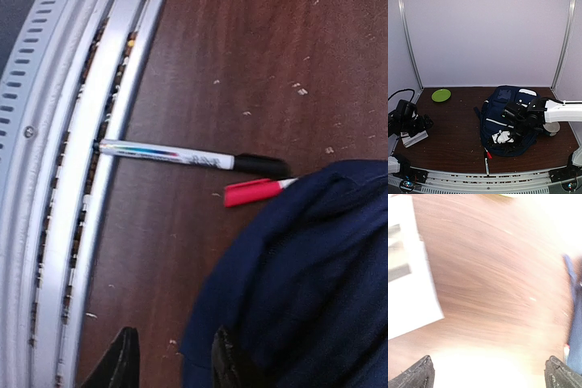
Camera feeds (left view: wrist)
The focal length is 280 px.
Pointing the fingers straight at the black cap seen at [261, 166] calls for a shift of 6.2 cm right and 2.9 cm up.
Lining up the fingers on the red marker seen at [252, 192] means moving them 5.5 cm right and 1.3 cm up.
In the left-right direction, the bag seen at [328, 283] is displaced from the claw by 8.2 cm right.
